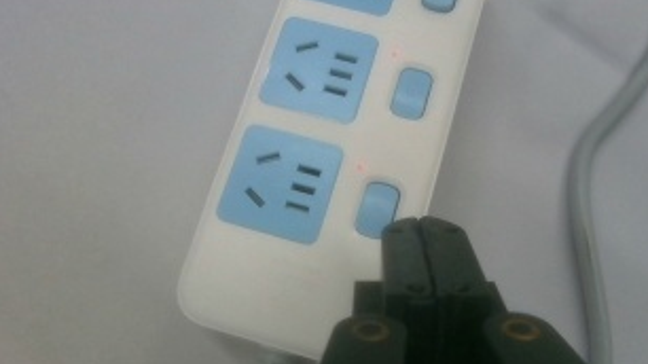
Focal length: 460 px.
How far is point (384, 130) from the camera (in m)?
0.154
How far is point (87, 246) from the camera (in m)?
0.175
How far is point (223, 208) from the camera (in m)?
0.149
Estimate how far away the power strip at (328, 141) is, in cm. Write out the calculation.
True size ≈ 7.0 cm
Edges: (239, 111), (435, 178)
Size in the image = sqrt((435 - 239)^2 + (178 - 111)^2) = 207 px
Depth = focal length * true size / size in the image = 460 * 7.0 / 207 = 15.6 cm
